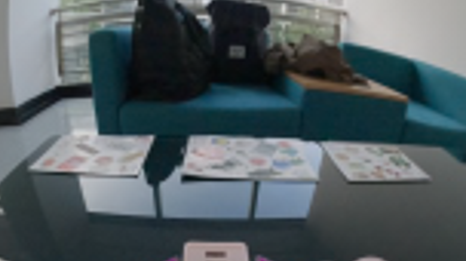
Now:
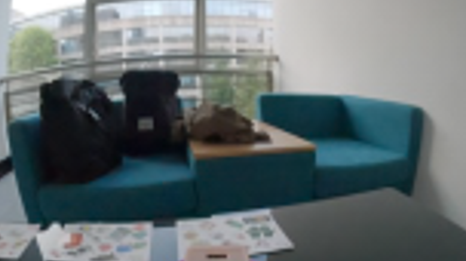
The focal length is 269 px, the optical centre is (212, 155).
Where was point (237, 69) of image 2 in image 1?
[307, 18]
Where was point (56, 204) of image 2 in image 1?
[141, 122]
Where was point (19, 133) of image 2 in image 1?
[107, 44]
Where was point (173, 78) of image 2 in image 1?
[263, 11]
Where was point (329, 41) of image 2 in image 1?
[403, 7]
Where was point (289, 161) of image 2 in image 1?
[387, 108]
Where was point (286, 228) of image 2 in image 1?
[419, 163]
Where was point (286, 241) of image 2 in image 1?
[423, 173]
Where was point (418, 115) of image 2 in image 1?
out of view
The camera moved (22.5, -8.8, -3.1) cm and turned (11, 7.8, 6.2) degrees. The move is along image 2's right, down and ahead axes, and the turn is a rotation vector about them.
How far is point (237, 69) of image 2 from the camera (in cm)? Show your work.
In image 1: (307, 18)
Lens distortion: too large to triangulate
Depth ≈ 292.2 cm
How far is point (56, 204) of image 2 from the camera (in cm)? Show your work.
In image 1: (141, 122)
Lens distortion: too large to triangulate
Depth ≈ 83.8 cm
